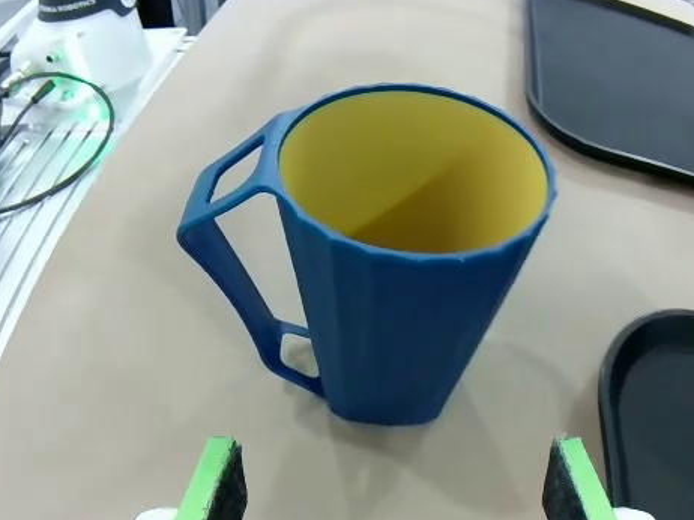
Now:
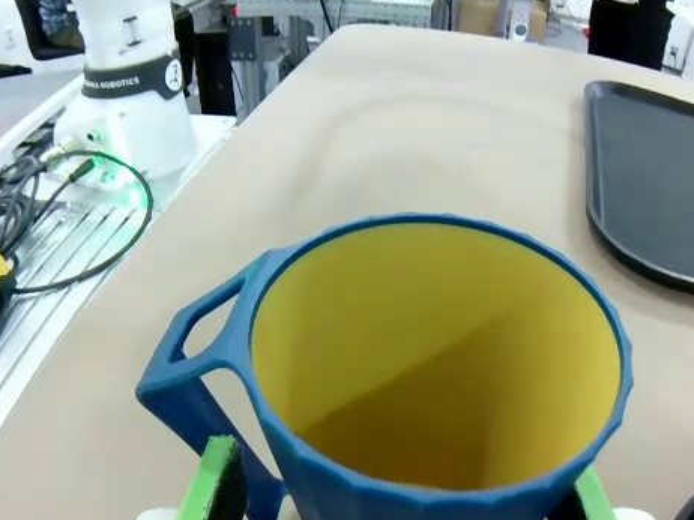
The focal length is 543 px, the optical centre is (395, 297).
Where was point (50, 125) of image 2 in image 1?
[4, 54]
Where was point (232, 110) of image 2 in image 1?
[171, 23]
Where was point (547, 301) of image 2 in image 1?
[491, 143]
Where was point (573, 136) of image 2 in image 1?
[512, 31]
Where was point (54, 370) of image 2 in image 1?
[58, 261]
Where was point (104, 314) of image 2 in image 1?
[97, 208]
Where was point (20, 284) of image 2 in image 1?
out of view
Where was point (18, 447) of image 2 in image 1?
[33, 332]
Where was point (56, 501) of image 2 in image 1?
[76, 372]
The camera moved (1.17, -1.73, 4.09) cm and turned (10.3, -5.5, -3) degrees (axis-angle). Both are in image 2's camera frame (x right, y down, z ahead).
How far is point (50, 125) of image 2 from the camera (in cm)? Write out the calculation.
Same point in image 1: (4, 54)
Lens distortion: too large to triangulate
Estimated depth ≈ 67.2 cm
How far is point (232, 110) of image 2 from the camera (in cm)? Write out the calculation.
Same point in image 1: (171, 23)
Lens distortion: too large to triangulate
Estimated depth ≈ 220.4 cm
